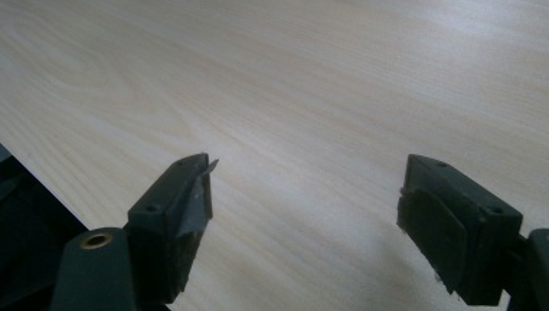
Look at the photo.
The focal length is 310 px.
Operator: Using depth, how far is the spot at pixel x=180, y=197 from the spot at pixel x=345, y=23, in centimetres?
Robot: 15.6 centimetres
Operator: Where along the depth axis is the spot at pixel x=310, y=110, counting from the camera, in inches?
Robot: 6.3 inches
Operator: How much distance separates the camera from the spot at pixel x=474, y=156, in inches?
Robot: 5.2 inches
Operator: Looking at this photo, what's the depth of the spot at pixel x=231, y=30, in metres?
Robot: 0.199 metres
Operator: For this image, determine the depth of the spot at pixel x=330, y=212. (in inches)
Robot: 5.2 inches
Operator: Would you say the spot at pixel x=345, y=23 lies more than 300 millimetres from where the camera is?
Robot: nope
